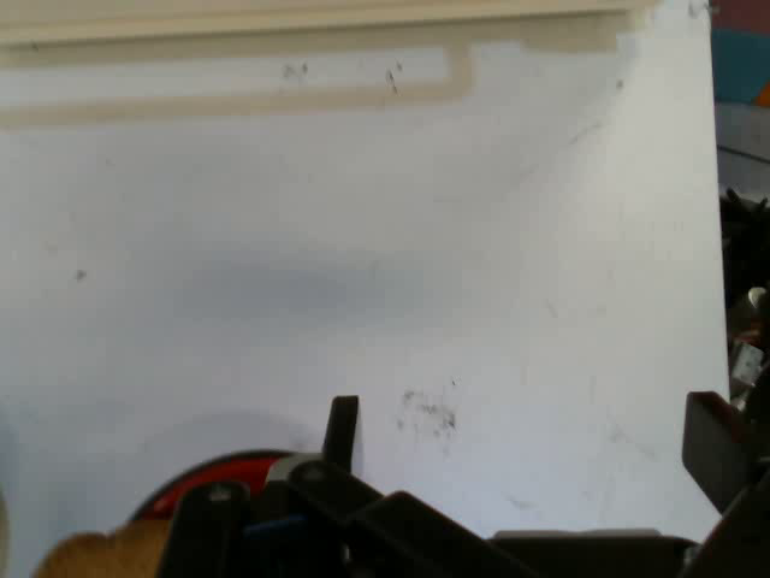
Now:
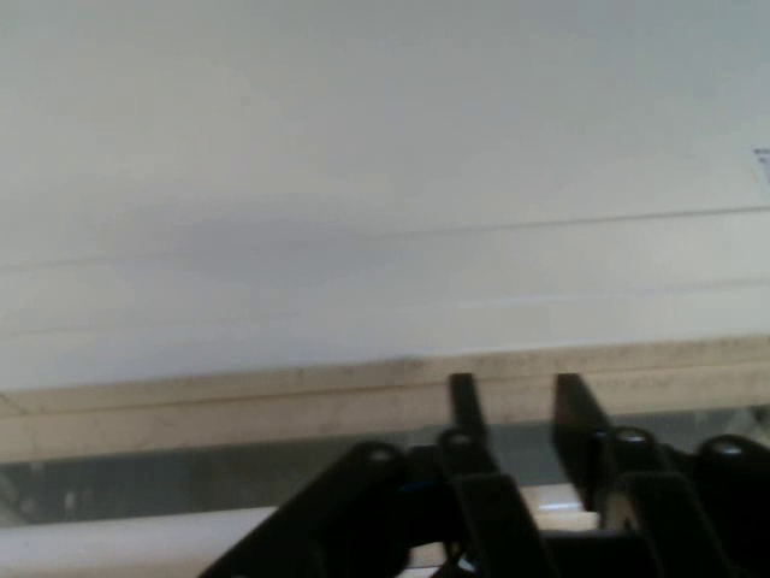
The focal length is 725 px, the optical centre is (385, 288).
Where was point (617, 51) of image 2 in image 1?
out of view
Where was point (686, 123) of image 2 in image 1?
out of view
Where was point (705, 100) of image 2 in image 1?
out of view
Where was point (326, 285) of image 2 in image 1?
out of view
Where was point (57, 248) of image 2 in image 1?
out of view
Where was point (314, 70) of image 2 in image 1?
out of view
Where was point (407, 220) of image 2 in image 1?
out of view
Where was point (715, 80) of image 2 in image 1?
out of view
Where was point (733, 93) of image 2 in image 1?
out of view
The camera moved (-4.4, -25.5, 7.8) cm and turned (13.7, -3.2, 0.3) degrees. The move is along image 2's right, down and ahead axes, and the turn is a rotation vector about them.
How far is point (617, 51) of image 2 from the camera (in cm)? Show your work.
Match in image 1: out of view, so can't triangulate
Depth ~ 34.3 cm
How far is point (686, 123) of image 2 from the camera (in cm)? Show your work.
Match in image 1: out of view, so can't triangulate
Depth ~ 31.4 cm
